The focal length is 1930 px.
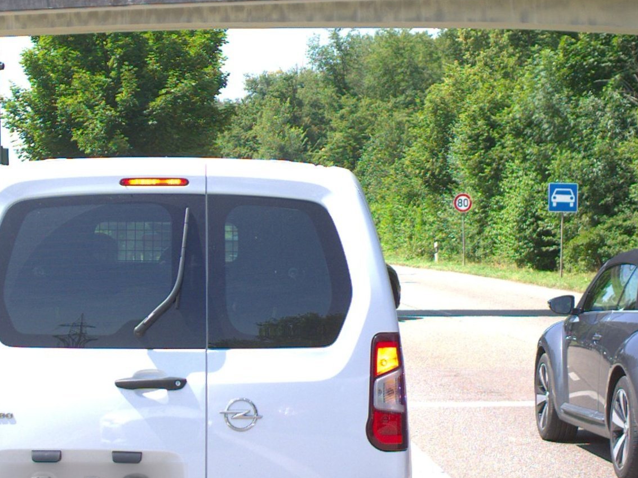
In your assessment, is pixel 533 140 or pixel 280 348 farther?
pixel 533 140

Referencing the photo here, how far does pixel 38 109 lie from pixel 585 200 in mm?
16489

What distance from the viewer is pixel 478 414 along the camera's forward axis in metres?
17.0

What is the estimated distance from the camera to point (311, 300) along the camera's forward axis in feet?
22.1

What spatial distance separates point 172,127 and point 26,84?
12.4 ft

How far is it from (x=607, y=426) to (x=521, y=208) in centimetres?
5709

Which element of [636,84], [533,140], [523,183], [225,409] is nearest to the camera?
[225,409]

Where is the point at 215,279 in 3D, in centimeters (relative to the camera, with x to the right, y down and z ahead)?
(-36, 14, 663)

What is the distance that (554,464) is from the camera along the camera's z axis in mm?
13216

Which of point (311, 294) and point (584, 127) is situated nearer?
point (311, 294)

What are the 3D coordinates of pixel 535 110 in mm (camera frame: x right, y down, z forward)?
(6657, -3944, 59900)

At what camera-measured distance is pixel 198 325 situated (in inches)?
261

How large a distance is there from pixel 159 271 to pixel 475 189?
67.2 m

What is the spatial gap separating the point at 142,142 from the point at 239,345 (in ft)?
134

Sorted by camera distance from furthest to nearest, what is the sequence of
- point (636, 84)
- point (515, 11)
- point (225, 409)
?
point (636, 84)
point (515, 11)
point (225, 409)

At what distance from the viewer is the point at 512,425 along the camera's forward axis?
15747 mm

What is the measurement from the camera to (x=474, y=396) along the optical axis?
1900 cm

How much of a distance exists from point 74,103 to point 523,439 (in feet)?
113

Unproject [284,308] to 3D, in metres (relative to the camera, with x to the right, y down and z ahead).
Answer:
(-0.12, 0.24, 6.70)

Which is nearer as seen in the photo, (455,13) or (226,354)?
(226,354)

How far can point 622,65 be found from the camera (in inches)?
2312

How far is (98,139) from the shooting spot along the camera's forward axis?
46.8 metres

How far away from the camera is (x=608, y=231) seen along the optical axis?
187 ft
